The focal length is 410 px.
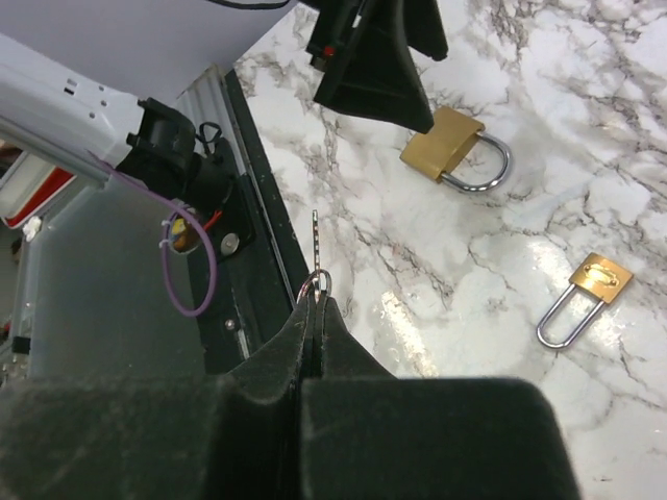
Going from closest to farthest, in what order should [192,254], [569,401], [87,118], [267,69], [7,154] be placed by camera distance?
[569,401]
[87,118]
[192,254]
[267,69]
[7,154]

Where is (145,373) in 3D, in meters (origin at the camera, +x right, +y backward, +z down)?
(-0.240, -0.511, 0.152)

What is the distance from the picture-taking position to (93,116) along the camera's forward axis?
0.384 meters

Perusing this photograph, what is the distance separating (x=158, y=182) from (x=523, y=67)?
1.288 feet

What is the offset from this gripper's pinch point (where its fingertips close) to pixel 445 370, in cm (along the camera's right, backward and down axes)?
(9.2, -17.3, 7.4)

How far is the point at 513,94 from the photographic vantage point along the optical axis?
37.7 cm

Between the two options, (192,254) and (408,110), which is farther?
(192,254)

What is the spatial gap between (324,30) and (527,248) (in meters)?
0.219

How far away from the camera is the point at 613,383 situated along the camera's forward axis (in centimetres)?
26.3

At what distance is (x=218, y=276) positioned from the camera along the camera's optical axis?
0.499 meters

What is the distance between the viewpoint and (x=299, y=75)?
56.3 cm

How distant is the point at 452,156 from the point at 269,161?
9.98 inches

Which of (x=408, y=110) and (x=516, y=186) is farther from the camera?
(x=516, y=186)

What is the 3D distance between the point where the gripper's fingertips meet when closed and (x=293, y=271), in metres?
0.301

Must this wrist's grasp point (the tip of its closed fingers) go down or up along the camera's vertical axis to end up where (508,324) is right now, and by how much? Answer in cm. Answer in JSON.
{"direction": "down", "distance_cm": 3.5}

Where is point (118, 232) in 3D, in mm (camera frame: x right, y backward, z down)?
(-360, -672, -32)

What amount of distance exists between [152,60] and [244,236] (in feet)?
1.291

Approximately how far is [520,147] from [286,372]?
13.47 inches

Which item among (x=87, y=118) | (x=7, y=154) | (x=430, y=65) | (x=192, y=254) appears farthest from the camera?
(x=7, y=154)

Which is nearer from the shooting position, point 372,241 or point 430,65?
point 372,241

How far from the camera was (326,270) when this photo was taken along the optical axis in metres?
0.419

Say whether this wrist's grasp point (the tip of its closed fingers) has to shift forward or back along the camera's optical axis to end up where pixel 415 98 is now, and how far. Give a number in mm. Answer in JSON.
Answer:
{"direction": "forward", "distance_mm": 119}

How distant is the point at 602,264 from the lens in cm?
28.1

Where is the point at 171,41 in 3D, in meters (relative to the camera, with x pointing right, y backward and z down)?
(-0.266, -0.652, -0.340)

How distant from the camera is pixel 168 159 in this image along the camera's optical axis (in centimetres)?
43.2

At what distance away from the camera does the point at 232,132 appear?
1.964ft

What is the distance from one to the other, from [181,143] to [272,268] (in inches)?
6.70
